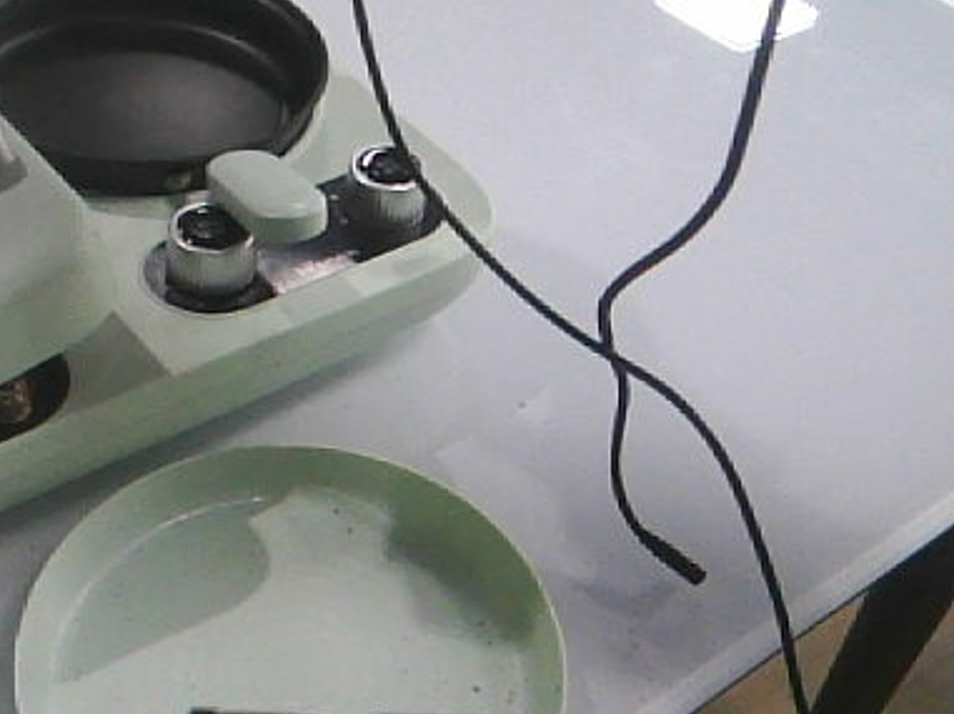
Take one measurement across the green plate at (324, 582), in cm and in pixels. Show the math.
Actual size: about 18.4 cm
Opposite edges: (17, 654), (544, 594)
Size in the image = sqrt((544 - 17)^2 + (654 - 594)^2) = 530 px
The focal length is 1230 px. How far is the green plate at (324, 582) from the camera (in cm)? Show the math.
Distance from the camera = focal length * actual size / size in the image = 1230 * 18.4 / 530 = 42.7 cm
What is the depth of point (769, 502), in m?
0.506
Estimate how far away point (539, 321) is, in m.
0.566
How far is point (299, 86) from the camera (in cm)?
55.8
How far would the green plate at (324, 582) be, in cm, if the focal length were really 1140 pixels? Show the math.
Distance from the camera = focal length * actual size / size in the image = 1140 * 18.4 / 530 = 39.6 cm
